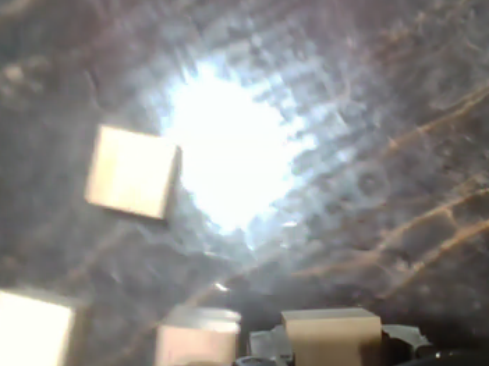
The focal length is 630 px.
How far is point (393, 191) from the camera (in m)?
0.263
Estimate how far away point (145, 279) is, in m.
0.266
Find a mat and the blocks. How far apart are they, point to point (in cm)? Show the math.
Mat: pixel (436, 103), depth ≈ 26.4 cm
Blocks: pixel (133, 171), depth ≈ 23.9 cm
Offset across the image ≈ 12.7 cm
Depth offset = 26.4 - 23.9 = 2.5 cm
Distance = √(offset across the image² + depth offset²) = √(12.7² + 2.5²) = 12.9 cm
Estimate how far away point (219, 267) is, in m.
0.265
